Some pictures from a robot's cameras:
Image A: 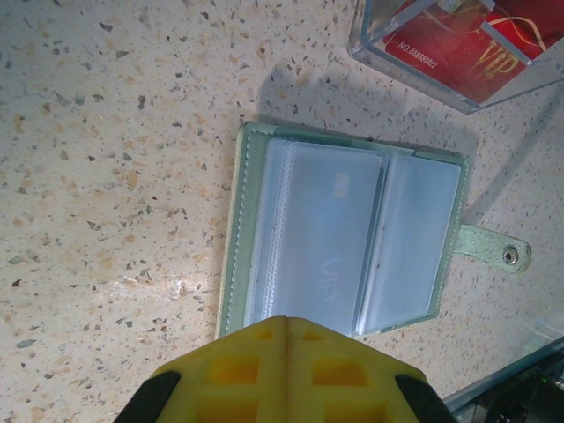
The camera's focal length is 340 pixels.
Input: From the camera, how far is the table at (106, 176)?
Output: About 4.2 inches
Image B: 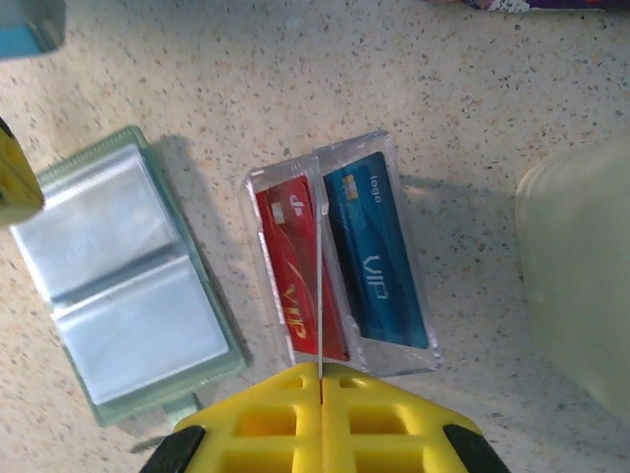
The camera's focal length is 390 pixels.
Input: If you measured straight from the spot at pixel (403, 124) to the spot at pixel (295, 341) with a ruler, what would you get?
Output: About 5.2 inches
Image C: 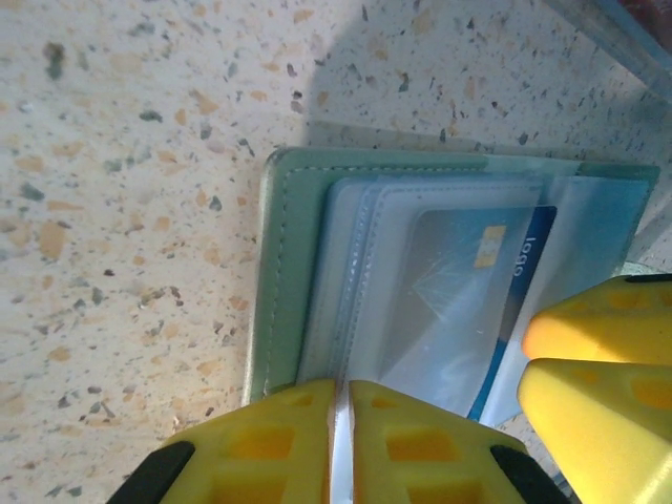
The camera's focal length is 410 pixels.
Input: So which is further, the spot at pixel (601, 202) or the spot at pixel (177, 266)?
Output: The spot at pixel (601, 202)
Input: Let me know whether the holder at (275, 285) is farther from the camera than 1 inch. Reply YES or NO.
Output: YES
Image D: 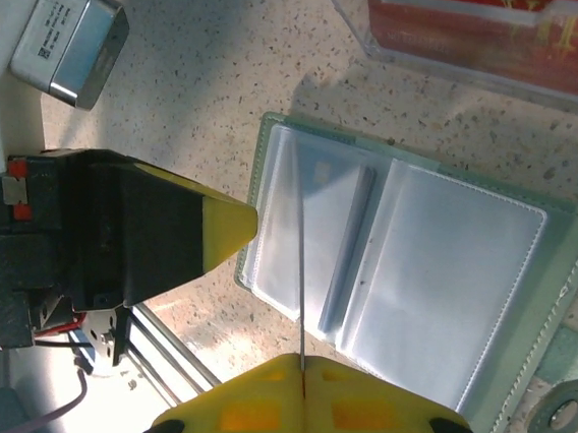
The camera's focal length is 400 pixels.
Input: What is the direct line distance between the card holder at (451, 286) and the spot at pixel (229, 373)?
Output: About 6.8 inches
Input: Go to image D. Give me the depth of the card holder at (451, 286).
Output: About 5.9 inches
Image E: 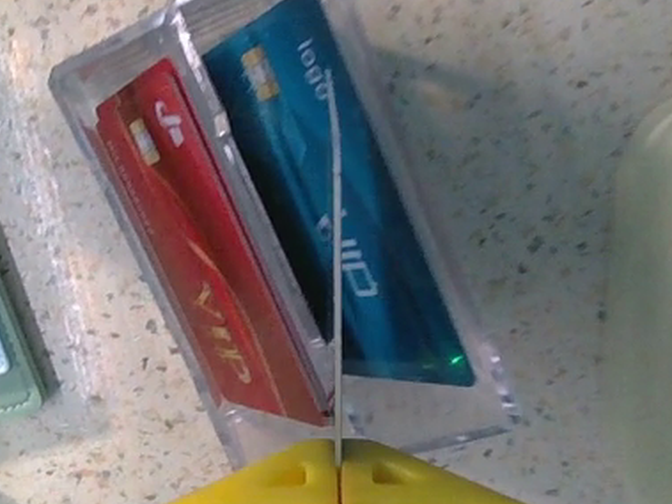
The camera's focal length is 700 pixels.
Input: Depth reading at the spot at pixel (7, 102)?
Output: About 7.6 inches
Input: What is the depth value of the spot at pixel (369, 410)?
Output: About 8.1 inches
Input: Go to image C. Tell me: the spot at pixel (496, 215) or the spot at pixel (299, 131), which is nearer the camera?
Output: The spot at pixel (299, 131)
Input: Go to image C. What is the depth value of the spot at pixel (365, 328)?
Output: About 3.6 inches
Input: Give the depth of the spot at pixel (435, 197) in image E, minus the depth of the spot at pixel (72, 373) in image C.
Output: 4.8 inches
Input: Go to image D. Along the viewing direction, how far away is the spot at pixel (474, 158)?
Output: About 5.9 inches
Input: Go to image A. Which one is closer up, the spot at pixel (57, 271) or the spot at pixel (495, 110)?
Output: The spot at pixel (57, 271)
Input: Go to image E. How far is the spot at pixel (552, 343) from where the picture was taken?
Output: About 7.8 inches
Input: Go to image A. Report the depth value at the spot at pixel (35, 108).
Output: About 3.7 inches
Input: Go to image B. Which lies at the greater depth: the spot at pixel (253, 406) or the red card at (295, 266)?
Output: The red card at (295, 266)
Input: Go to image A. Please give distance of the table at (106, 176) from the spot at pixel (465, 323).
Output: About 10.7 inches
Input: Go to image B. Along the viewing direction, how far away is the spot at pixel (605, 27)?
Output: About 8.0 inches
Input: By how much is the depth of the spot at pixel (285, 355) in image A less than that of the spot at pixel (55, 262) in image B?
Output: 6.2 inches
